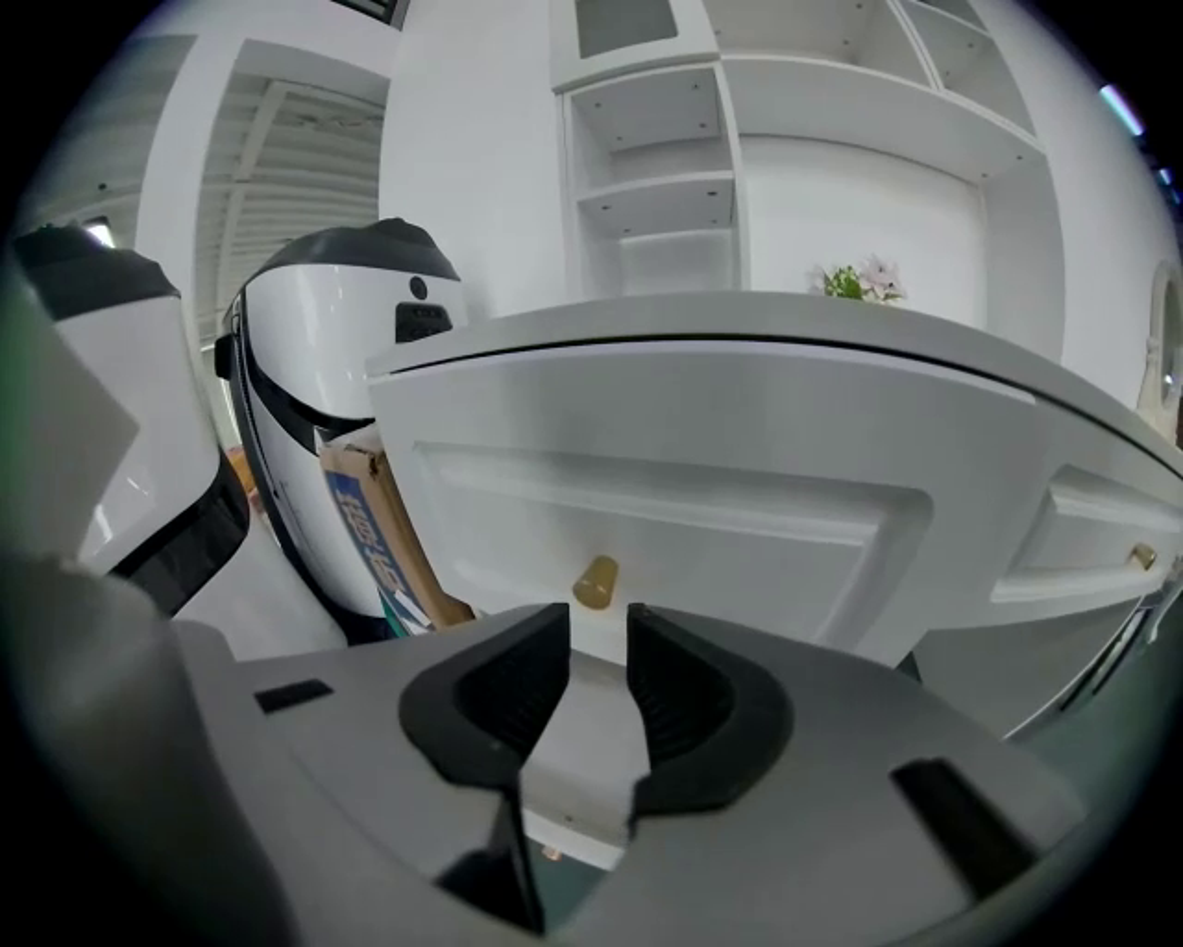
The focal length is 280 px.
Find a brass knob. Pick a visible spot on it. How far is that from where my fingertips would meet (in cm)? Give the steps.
Where the fingertips would meet: pixel (579, 606), depth ≈ 10.7 cm
Brass knob: pixel (594, 581), depth ≈ 12.6 cm
Ahead = object depth - fingertip depth = 12.6 - 10.7 = 1.9 cm
Right of the fingertips ≈ 0.6 cm
Down from the fingertips ≈ -0.3 cm
Total distance = sqrt(ahead^2 + right^2 + down^2) = sqrt(1.9^2 + 0.6^2 + (-0.3)^2) = 2.0 cm
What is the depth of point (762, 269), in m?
0.464
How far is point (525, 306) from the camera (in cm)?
70.7
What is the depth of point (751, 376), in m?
0.084
